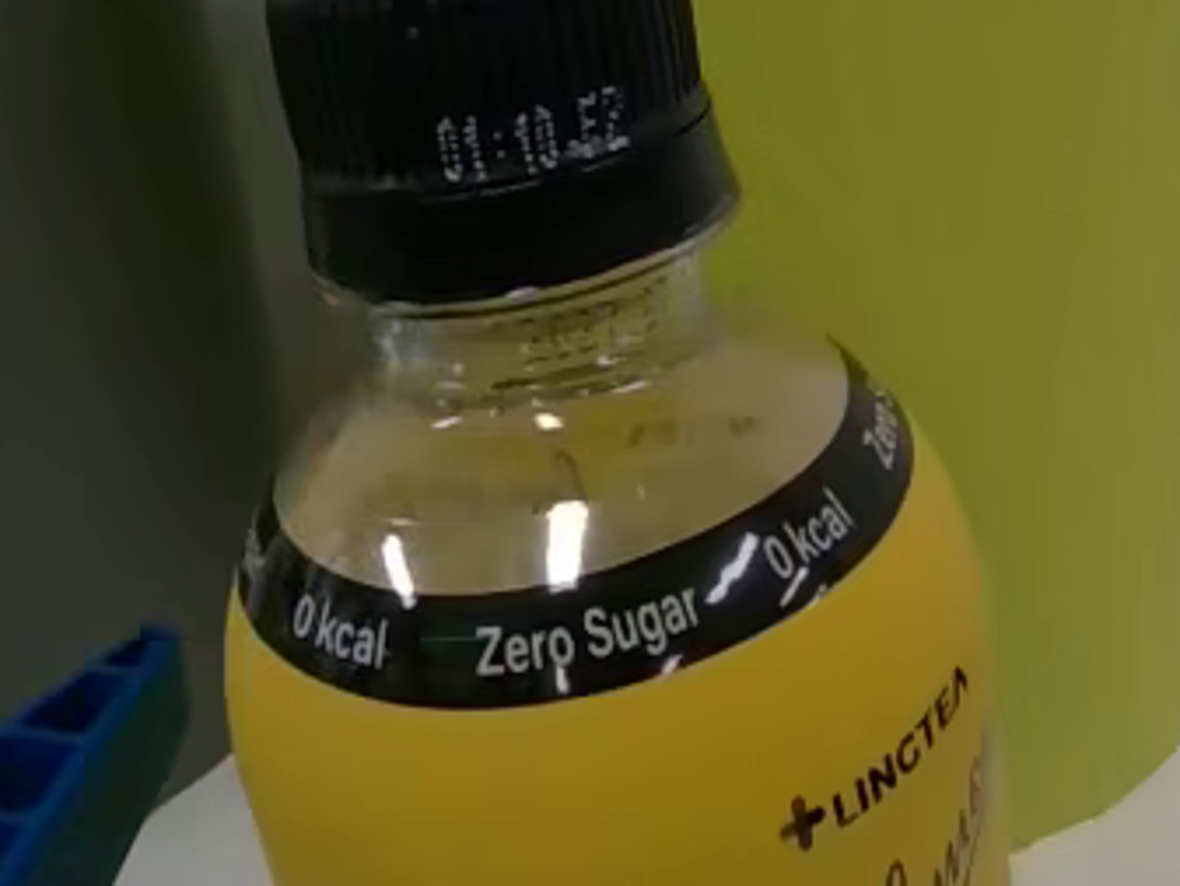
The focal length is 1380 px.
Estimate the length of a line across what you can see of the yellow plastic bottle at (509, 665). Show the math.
Actual span: about 5.6 cm
Edge pixels: (228, 694), (980, 617)
Apparent span = sqrt((980 - 228)^2 + (694 - 617)^2) = 756 px
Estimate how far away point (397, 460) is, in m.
0.10
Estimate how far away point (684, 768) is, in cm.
8.7
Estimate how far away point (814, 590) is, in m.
0.09
